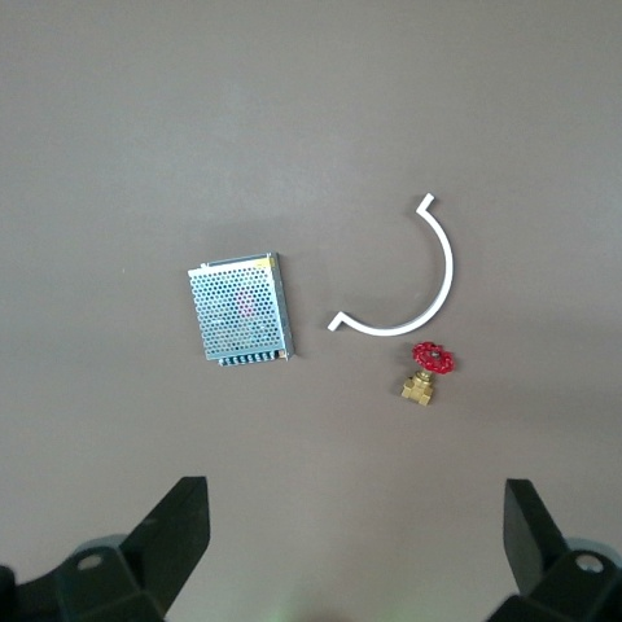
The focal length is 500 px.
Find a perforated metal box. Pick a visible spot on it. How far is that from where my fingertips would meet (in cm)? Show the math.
Where the fingertips would meet: at (356, 506), depth ≈ 16.4 cm
Perforated metal box: at (237, 292), depth ≈ 59.0 cm
Forward = object depth − fingertip depth = 59.0 − 16.4 = 42.6 cm
Right of the fingertips ≈ -16.6 cm
Down from the fingertips ≈ -9.1 cm
Distance = √(forward² + right² + down²) = √(42.6² + (-16.6)² + (-9.1)²) = 46.6 cm
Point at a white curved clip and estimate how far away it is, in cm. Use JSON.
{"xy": [341, 318], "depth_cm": 59.9}
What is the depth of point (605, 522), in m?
0.64
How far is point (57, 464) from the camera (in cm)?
67.2
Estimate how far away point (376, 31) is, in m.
0.57
